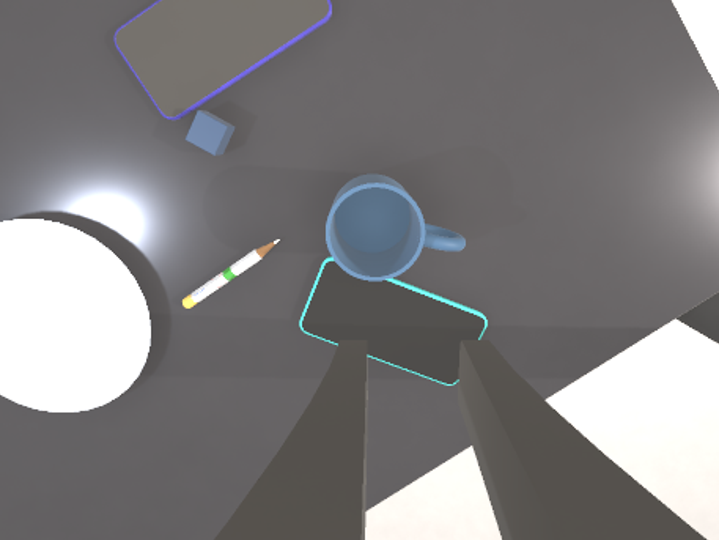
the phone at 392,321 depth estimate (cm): 41.6
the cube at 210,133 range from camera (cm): 35.6
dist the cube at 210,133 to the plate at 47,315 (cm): 22.5
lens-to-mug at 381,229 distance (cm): 39.7
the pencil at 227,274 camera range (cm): 40.3
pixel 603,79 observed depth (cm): 36.9
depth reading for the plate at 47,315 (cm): 41.8
